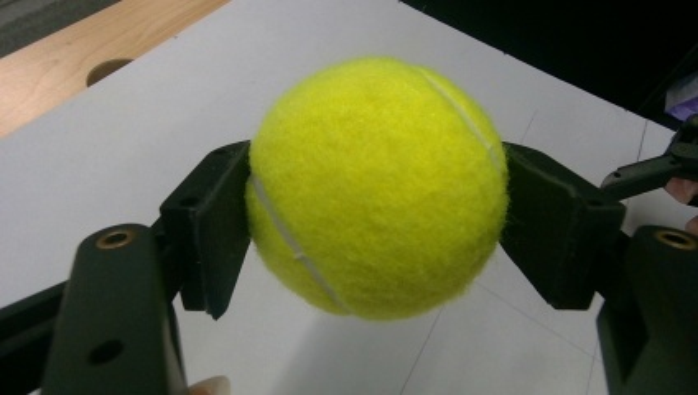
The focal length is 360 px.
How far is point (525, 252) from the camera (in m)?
0.10
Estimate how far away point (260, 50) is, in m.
0.32
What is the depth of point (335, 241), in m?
0.08
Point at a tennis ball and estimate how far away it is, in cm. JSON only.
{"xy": [376, 191], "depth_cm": 8.1}
